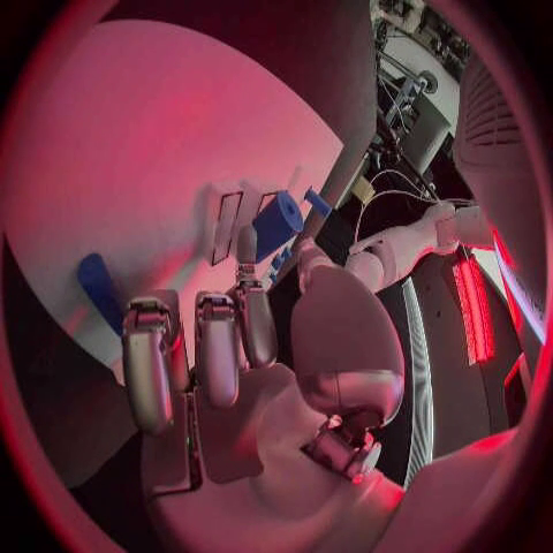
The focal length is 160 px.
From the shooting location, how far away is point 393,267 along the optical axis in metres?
0.31

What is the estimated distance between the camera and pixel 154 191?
62mm

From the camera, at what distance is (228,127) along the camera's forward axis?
0.244 ft

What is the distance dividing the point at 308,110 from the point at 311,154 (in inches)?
2.40

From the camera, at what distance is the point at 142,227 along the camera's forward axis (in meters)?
0.07

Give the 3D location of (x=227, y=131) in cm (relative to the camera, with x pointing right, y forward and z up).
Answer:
(-2.7, 7.6, 6.9)

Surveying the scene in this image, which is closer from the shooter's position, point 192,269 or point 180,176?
point 180,176

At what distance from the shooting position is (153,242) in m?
0.08

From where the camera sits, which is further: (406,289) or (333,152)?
(406,289)

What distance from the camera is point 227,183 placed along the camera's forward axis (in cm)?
10.3

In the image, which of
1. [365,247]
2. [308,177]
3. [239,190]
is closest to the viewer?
[239,190]

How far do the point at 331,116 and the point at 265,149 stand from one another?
12.1 cm

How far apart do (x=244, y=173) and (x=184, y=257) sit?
0.230ft

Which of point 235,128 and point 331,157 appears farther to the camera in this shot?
point 331,157

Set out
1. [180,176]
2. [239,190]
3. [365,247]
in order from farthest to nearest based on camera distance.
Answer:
[365,247] > [239,190] > [180,176]

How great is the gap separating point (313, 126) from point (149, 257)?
0.18 metres

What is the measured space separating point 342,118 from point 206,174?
8.79 inches

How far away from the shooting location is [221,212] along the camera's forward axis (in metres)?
0.10

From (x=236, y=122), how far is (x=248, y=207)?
0.05m

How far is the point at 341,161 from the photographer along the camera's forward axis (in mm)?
303

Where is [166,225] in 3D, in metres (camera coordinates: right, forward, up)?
(-0.065, 0.080, 0.025)

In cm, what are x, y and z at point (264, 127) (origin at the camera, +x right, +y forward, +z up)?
(-0.7, 9.4, 8.7)

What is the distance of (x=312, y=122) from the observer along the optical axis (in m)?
0.13
